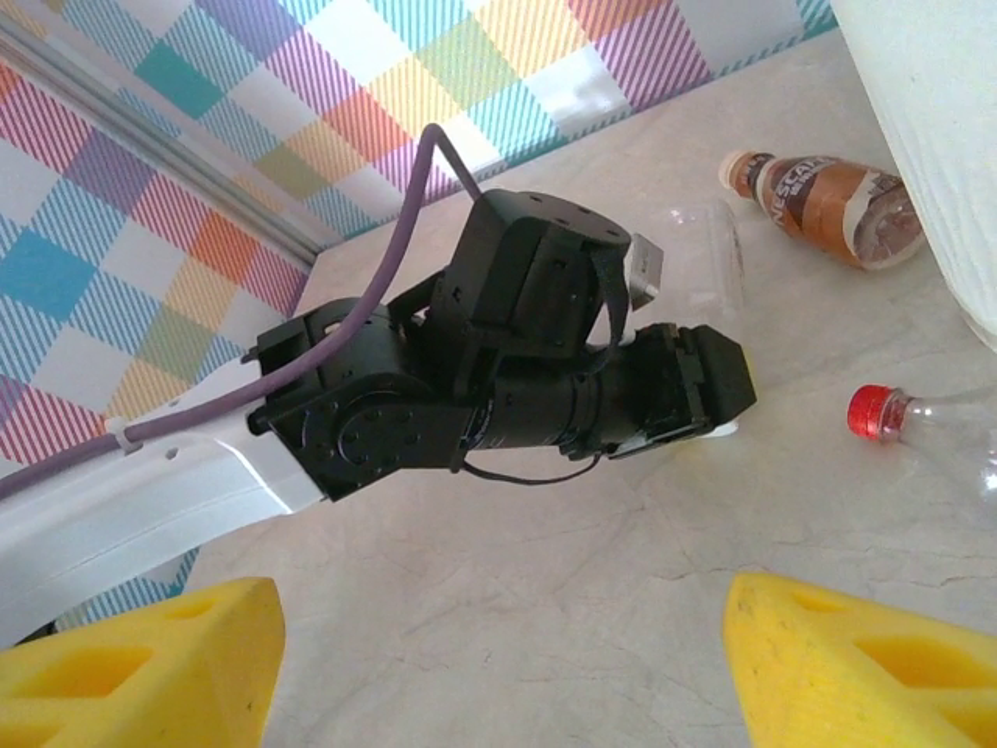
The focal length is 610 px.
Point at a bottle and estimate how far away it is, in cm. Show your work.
Position in the image: (849, 209)
Edges: (809, 241), (839, 159)
Span in the image = √((839 − 809)² + (241 − 159)²) = 87 px
Physical span ≈ 5.2 cm
Distance from the camera = focal length × physical span ÷ span in the image = 610 × 5.2 ÷ 87 = 36.5 cm
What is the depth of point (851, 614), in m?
0.074
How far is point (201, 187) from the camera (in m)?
0.914
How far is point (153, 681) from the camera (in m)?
0.062
